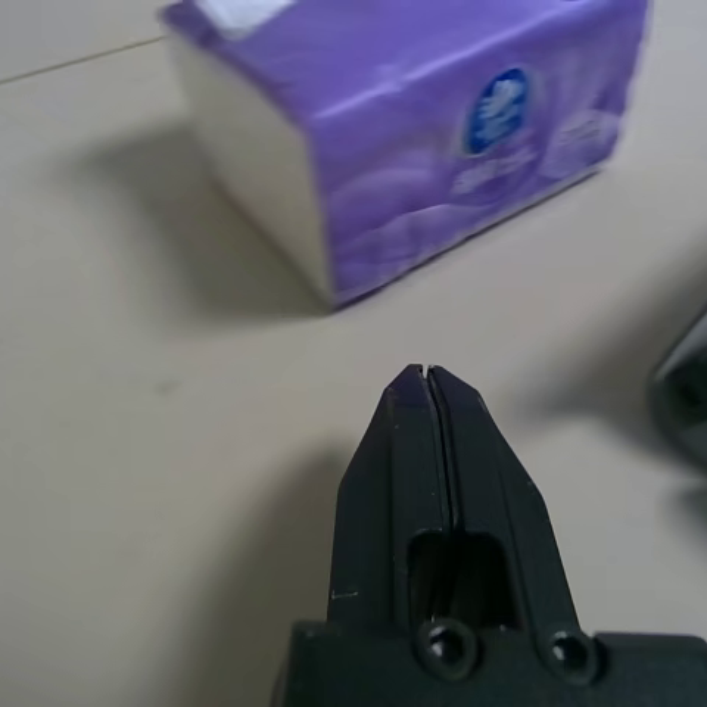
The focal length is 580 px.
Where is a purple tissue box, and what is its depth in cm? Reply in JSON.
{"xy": [376, 131], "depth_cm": 13.7}
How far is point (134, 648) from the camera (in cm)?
12.2
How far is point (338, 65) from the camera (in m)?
0.137
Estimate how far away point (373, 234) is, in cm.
15.7
